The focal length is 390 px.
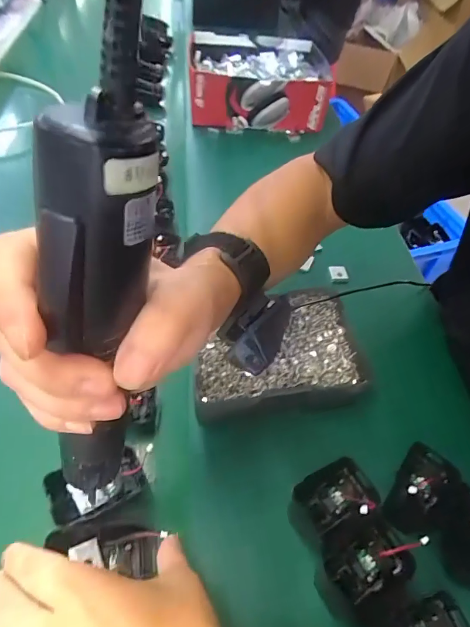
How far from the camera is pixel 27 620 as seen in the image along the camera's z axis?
0.196 meters

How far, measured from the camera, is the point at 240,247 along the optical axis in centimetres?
26.4

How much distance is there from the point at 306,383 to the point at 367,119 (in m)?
0.217

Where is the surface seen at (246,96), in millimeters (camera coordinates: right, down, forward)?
(19, -358, 653)

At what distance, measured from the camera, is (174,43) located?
89.1 cm

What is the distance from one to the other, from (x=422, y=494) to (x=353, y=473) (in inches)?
2.36

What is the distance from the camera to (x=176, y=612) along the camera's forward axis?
19.4 centimetres

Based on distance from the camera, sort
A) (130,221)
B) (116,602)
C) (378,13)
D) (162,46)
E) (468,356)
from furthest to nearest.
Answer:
(378,13) → (162,46) → (468,356) → (116,602) → (130,221)

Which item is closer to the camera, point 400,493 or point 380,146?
point 380,146

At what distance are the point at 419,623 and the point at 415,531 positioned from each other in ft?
0.195

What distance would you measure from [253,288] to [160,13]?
1.597m

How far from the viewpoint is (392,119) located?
0.287 meters

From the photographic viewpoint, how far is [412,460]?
0.333 m

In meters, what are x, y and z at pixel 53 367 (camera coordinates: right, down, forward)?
(-0.068, 0.020, 0.148)

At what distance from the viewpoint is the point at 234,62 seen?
75.1 cm

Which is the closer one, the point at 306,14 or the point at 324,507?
the point at 324,507

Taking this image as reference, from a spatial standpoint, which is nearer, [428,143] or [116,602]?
[116,602]

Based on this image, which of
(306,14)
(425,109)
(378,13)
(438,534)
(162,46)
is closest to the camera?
(425,109)

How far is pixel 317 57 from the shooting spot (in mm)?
809

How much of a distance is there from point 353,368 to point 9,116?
87.7 centimetres

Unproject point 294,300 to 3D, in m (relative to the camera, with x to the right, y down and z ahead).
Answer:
(0.061, -0.013, 0.403)

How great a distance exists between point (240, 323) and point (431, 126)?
187 millimetres

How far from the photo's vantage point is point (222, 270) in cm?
25.0
